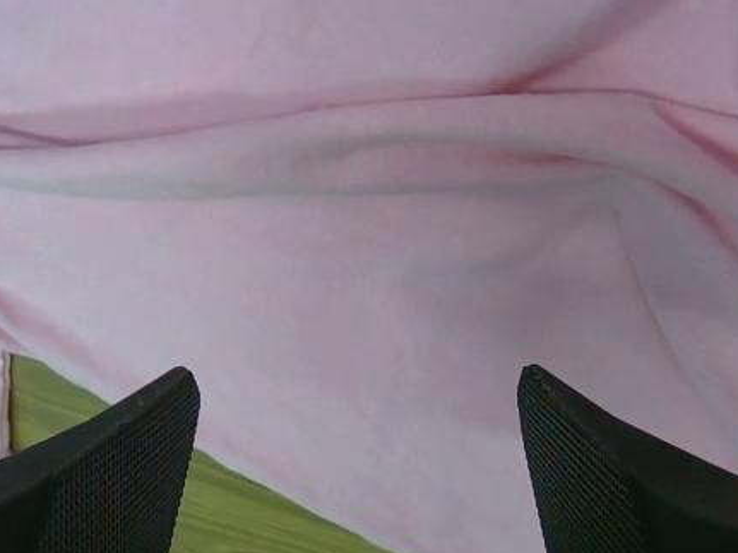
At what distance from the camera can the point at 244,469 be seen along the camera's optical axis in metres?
0.278

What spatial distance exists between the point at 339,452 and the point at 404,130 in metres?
0.124

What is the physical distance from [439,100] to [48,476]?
0.462 feet

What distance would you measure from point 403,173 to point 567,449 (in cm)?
11.2

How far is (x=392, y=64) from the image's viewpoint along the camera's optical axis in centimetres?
19.2

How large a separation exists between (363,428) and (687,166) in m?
0.139

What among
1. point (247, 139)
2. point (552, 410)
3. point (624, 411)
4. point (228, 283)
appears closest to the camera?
point (552, 410)

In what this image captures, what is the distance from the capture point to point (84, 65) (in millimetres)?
243

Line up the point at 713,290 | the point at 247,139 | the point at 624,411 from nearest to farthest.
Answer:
the point at 713,290 → the point at 624,411 → the point at 247,139

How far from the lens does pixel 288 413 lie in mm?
257

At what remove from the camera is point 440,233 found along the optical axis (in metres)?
0.204

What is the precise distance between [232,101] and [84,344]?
5.58 inches

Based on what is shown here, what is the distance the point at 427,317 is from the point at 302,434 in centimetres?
7.6

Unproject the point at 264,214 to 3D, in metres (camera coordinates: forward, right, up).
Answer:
(0.230, -0.035, 0.021)

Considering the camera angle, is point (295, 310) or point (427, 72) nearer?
point (427, 72)

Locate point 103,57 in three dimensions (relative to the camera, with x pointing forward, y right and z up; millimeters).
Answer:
(238, -93, 77)

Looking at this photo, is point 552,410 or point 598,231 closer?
point 552,410

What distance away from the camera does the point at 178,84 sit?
227mm

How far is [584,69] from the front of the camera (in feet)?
0.562

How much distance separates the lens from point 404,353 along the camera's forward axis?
0.736 ft

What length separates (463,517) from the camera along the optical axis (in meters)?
0.237

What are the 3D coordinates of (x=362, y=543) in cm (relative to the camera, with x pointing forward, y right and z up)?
(26.5, -0.3, -10.7)

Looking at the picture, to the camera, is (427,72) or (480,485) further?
(480,485)
